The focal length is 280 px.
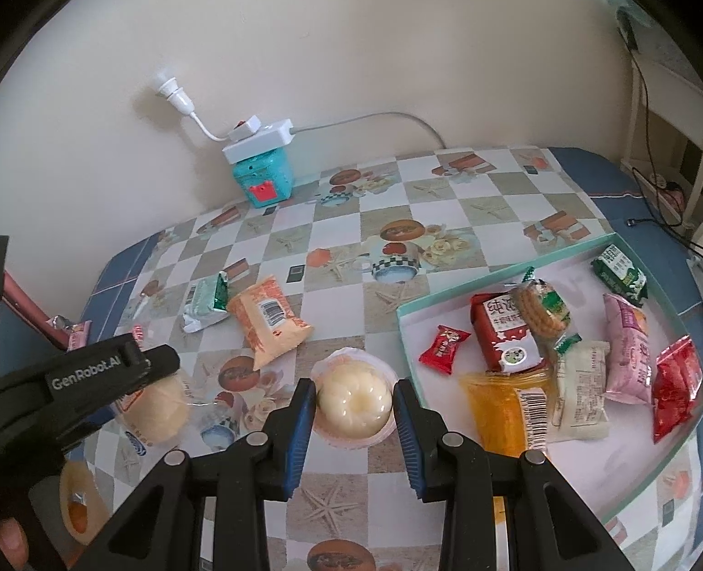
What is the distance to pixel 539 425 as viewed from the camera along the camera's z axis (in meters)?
0.13

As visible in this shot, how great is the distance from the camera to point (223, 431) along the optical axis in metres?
0.22

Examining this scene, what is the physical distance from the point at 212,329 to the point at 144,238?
0.47 meters

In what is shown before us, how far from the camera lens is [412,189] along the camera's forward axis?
381mm

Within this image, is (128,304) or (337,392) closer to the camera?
(337,392)

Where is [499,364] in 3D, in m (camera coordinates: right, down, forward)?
(0.108, 0.055, 0.178)

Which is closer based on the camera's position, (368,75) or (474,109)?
(368,75)

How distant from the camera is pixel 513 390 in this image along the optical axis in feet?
0.50

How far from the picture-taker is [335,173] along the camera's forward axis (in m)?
0.46

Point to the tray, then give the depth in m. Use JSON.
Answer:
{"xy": [519, 269], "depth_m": 0.226}

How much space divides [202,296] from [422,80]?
17.75 inches

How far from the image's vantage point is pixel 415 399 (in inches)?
3.75

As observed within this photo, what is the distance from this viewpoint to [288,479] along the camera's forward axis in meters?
0.06

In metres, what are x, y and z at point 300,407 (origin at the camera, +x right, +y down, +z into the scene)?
(-0.018, 0.043, 0.091)

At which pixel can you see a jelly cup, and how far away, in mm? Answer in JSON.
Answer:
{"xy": [353, 399], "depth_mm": 99}

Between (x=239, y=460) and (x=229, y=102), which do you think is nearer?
(x=239, y=460)

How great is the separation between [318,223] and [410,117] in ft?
0.80

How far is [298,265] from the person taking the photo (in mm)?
333

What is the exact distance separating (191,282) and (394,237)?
302mm
